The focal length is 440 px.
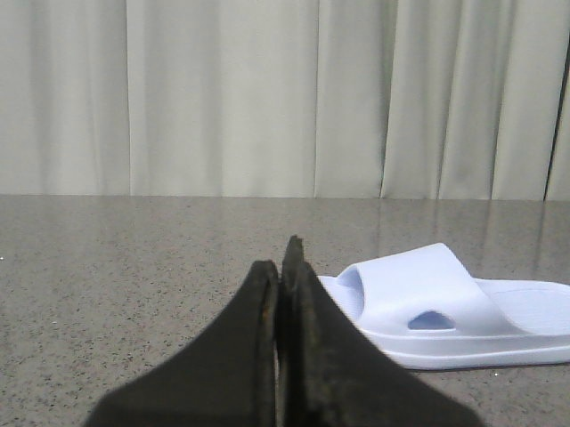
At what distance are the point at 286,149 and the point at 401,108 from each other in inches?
7.96

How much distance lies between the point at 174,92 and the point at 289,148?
0.211 metres

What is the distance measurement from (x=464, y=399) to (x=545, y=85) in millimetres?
638

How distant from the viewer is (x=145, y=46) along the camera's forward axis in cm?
69.4

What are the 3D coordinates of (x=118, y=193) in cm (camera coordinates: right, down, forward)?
(-28.8, 0.0, 75.6)

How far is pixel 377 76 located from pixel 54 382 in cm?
61.8

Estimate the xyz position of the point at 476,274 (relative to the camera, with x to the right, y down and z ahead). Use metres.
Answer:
(0.198, 0.084, 0.456)

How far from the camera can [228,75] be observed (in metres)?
0.713

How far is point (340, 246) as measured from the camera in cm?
53.1

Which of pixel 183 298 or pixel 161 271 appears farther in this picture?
pixel 161 271

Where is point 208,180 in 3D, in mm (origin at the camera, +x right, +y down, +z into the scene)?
(-134, -24, 759)

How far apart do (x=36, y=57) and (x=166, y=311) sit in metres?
0.537

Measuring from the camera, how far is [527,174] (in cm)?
76.6

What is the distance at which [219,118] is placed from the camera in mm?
731

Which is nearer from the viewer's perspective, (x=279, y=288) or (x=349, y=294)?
(x=279, y=288)

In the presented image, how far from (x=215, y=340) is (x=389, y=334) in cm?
24.6

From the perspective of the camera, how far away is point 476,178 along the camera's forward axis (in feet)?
2.532

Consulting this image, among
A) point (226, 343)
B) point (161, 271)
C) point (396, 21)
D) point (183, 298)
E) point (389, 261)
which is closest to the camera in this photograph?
point (226, 343)

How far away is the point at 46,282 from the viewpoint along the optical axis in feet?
1.371

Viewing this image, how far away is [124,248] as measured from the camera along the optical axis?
1.673 feet

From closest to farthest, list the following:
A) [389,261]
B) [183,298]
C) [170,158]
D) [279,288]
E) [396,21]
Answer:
[279,288]
[389,261]
[183,298]
[396,21]
[170,158]

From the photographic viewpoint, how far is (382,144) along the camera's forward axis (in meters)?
0.746

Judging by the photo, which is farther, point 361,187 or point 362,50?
point 361,187
